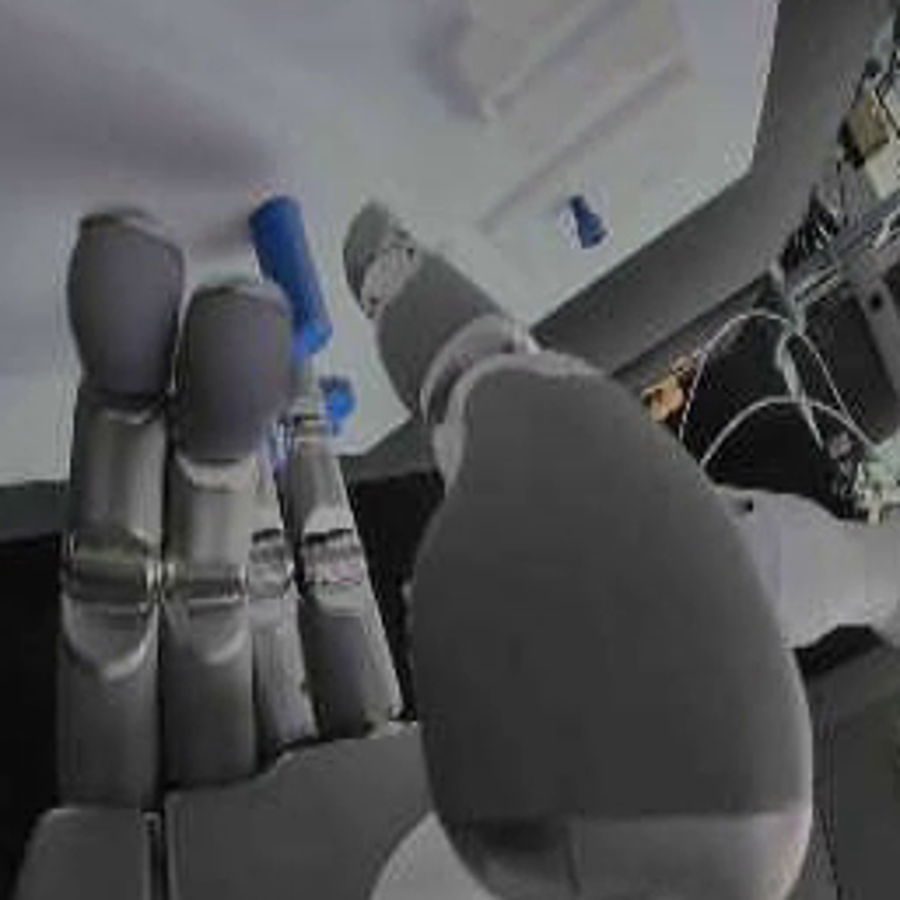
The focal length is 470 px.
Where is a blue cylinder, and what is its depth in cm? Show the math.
Position in the image: (278, 229)
Endpoints: (270, 200), (312, 355)
Apparent size = √((312 - 270)² + (355 - 200)²) = 161 px
Real size ≈ 4.3 cm
Distance from the camera = focal length × real size / apparent size = 470 × 4.3 / 161 = 12.6 cm
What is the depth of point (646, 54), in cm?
13.4
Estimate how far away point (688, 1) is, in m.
0.122
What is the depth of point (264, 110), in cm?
11.3
